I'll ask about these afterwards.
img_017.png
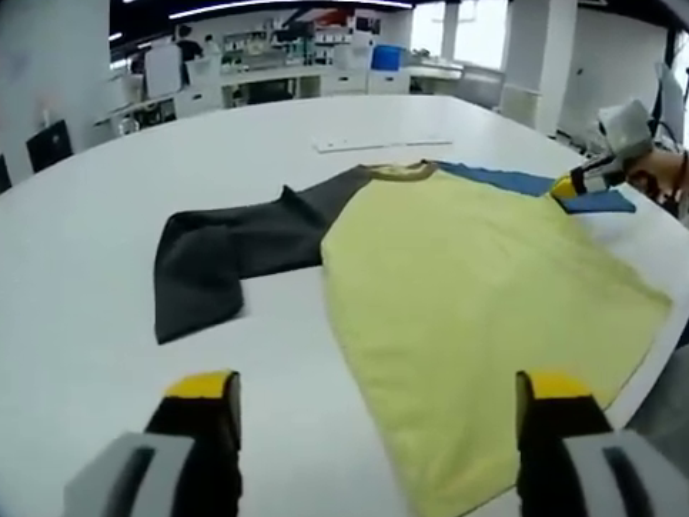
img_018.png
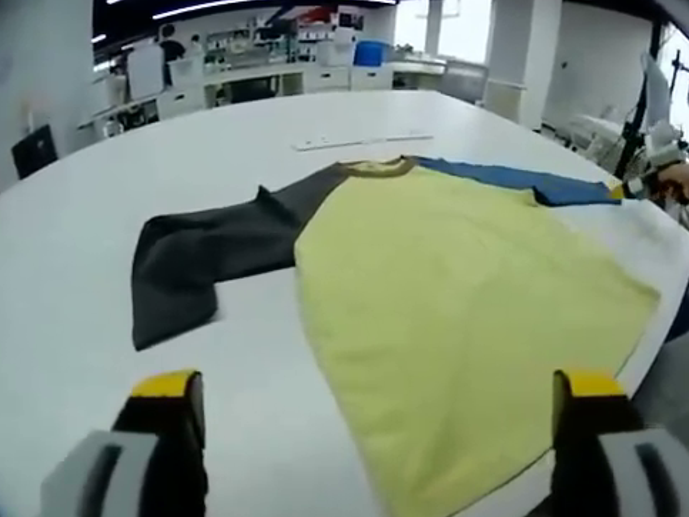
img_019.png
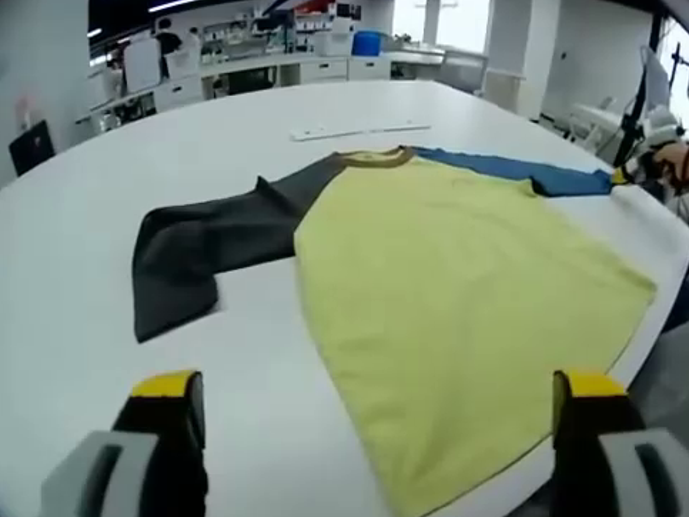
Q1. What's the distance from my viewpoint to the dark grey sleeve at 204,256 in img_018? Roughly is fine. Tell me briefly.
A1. That's 11 inches.

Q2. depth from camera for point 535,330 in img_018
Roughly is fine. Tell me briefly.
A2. 8 inches from the camera.

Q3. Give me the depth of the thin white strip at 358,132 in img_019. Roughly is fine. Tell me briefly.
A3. Depth: 22 inches.

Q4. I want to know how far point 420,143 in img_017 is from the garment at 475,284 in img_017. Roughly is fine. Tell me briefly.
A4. Somewhere around 16 inches.

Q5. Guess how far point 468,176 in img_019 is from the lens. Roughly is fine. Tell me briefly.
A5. Somewhere near 16 inches.

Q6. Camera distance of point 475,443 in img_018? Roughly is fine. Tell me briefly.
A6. Maybe 6 inches.

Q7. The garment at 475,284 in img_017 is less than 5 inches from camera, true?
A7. nope

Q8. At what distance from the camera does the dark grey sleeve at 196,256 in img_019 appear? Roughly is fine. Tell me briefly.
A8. Its depth is about 11 inches.

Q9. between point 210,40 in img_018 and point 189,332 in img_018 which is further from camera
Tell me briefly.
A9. Point 210,40 in img_018, I'd say.

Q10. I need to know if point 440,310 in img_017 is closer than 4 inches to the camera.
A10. nope

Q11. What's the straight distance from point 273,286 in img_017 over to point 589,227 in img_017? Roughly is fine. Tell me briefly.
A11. Roughly 17 inches in a straight line.

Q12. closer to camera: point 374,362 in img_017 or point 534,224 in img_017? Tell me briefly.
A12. Point 374,362 in img_017 is the nearer one.

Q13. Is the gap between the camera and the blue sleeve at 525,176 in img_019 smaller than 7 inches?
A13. nope

